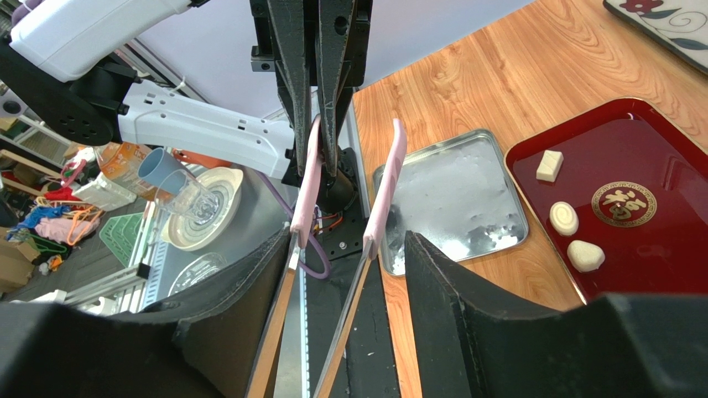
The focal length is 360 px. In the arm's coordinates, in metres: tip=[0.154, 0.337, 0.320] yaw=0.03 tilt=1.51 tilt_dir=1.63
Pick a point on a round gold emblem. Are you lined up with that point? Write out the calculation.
Round gold emblem: at (623, 200)
Going straight down, the gripper lands at: (480, 365)
Error right in the picture ≈ 0.180 m
Error up in the picture ≈ 0.146 m
Picture right, in the arm's axes = (cos(yaw), sin(yaw)) = (cos(0.03), sin(0.03)) = (1.000, 0.030)
Picture up, in the arm's axes = (-sin(yaw), cos(yaw)) = (-0.030, 1.000)
Move = error right × picture right + error up × picture up = 0.180 × (1.000, 0.030) + 0.146 × (-0.030, 1.000) = (0.176, 0.151) m
Target = tip + move = (0.154, 0.337) + (0.176, 0.151) = (0.330, 0.488) m
Length of the move = √(0.176² + 0.151²) = 0.232 m
Lined up (within 0.02 m)? 0.232 ≥ 0.02, so no
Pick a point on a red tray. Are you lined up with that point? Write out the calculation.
Red tray: at (625, 148)
Going straight down, the gripper lands at: (480, 365)
Error right in the picture ≈ 0.207 m
Error up in the picture ≈ 0.210 m
Picture right, in the arm's axes = (cos(yaw), sin(yaw)) = (cos(0.03), sin(0.03)) = (1.000, 0.030)
Picture up, in the arm's axes = (-sin(yaw), cos(yaw)) = (-0.030, 1.000)
Move = error right × picture right + error up × picture up = 0.207 × (1.000, 0.030) + 0.210 × (-0.030, 1.000) = (0.201, 0.216) m
Target = tip + move = (0.154, 0.337) + (0.201, 0.216) = (0.355, 0.553) m
Length of the move = √(0.201² + 0.216²) = 0.295 m
Lined up (within 0.02 m)? 0.295 ≥ 0.02, so no
